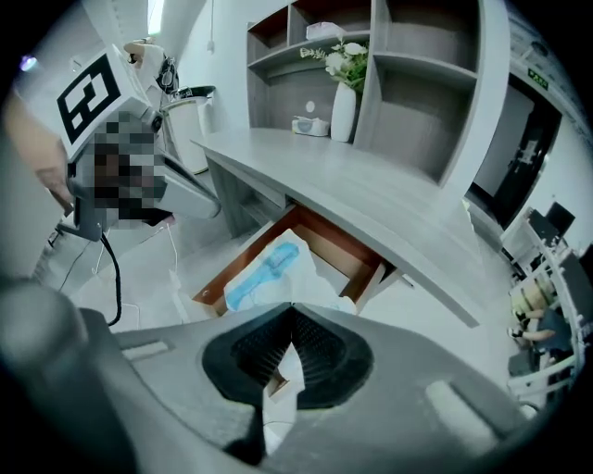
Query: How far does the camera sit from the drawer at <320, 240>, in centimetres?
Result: 27 centimetres from the camera.
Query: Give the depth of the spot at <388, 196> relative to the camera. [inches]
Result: 6 inches from the camera.
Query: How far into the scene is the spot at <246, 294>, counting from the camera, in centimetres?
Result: 13 centimetres or so.
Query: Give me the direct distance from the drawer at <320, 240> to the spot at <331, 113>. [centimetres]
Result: Best guess: 51 centimetres.
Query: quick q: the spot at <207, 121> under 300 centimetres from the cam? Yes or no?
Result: Yes.
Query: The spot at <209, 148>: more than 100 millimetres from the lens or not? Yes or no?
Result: Yes.
